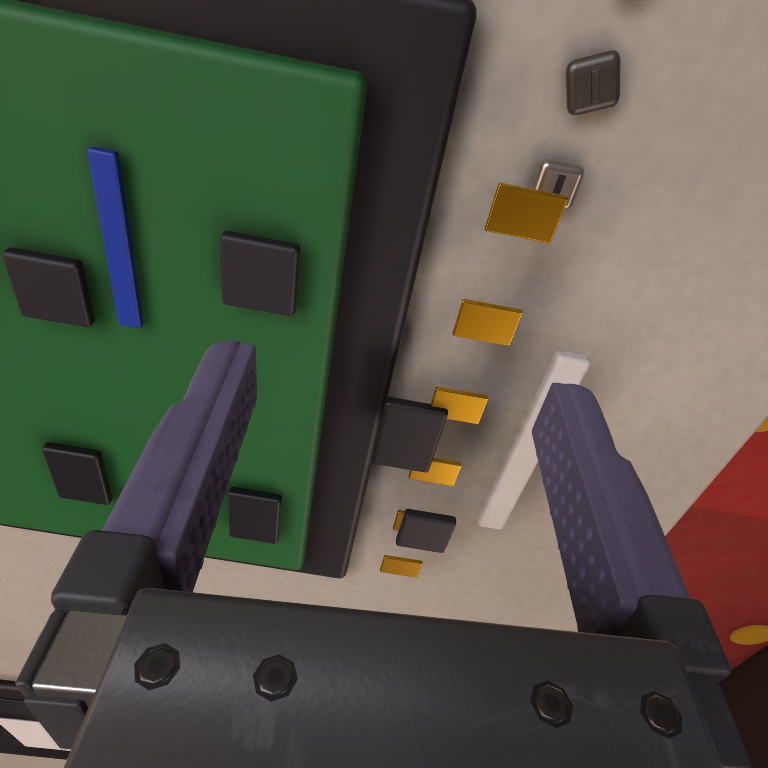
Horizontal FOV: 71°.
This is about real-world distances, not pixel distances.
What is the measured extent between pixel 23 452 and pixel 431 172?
0.216m

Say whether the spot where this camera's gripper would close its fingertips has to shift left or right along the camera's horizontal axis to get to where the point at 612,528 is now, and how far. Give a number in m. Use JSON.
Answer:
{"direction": "right", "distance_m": 0.036}

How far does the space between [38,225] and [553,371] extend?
175 mm

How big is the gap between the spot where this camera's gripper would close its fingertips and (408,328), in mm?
80

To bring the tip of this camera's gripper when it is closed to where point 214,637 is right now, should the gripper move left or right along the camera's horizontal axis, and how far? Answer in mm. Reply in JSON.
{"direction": "left", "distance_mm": 24}

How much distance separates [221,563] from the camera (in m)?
0.325

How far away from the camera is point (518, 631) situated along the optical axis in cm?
6.8

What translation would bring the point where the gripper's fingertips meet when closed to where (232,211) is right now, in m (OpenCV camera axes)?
(-0.050, -0.053, 0.032)

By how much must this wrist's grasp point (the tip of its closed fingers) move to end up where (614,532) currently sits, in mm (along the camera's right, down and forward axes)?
(36, 25, -35)

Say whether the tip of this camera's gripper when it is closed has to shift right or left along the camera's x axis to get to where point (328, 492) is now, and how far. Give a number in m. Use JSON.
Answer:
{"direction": "left", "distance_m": 0.031}

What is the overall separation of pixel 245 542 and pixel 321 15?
0.754 feet

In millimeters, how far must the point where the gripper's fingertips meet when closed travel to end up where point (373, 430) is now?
104

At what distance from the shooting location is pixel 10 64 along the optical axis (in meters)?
0.141

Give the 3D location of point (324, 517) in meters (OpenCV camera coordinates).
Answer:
(-0.030, 0.068, 0.275)

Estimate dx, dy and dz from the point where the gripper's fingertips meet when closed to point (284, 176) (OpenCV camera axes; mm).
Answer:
(-33, -61, 24)

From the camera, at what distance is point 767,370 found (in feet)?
0.679

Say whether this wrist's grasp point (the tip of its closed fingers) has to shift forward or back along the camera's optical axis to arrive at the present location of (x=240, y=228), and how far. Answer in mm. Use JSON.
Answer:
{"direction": "forward", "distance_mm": 36}

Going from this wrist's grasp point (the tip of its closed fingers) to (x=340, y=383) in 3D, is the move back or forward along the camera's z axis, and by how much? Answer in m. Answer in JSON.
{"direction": "forward", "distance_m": 0.086}

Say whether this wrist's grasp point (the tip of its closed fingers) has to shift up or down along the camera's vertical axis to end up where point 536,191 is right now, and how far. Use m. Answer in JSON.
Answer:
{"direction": "up", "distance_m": 0.054}

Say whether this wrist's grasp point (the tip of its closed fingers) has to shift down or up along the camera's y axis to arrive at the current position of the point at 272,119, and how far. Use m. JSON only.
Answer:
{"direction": "up", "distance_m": 0.072}
